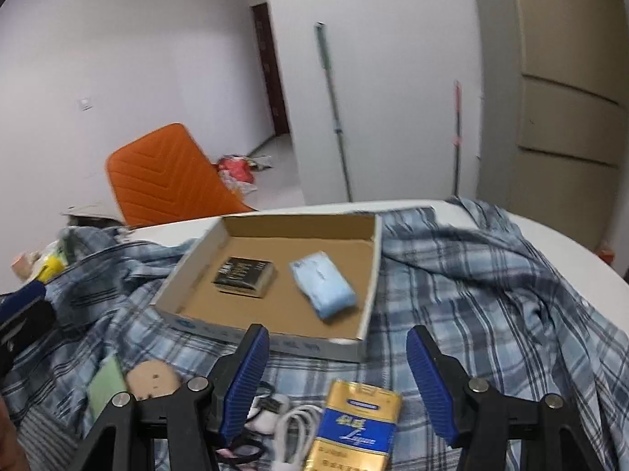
(1) I need the width of the light blue tissue pack near (317, 275).
[A] 1.7 in [B] 0.8 in
Solution: [A] 1.7 in
(2) camera to the blue plaid cloth near (496, 307) distance pls
[A] 10.2 in [B] 4.7 in [C] 2.2 in
Solution: [A] 10.2 in
